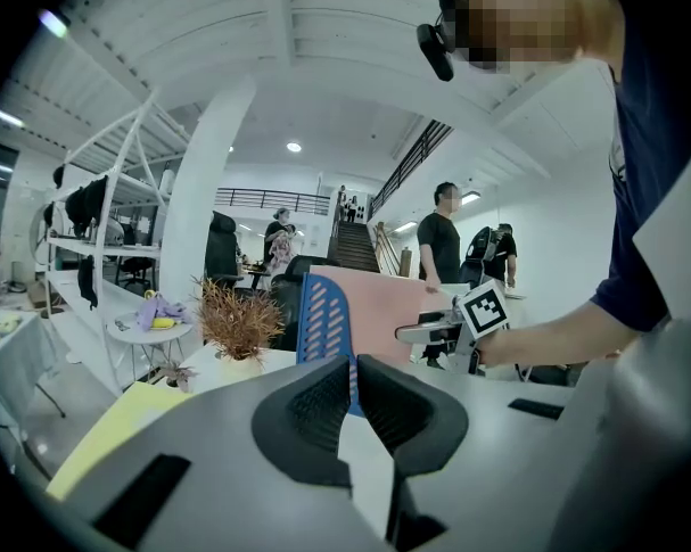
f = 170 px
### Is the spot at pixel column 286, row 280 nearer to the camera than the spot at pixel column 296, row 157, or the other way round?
Looks like the spot at pixel column 286, row 280.

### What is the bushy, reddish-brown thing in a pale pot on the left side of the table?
A potted plant

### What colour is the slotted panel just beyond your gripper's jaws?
Blue

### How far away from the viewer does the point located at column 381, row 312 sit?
Around 31 cm.

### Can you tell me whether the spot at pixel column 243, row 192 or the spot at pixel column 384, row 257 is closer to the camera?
Closer: the spot at pixel column 384, row 257

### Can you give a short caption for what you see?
A gripper faces a table in a busy white workspace while a person reaches in from the right.

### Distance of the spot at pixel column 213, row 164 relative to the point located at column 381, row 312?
Estimated: 149 cm.

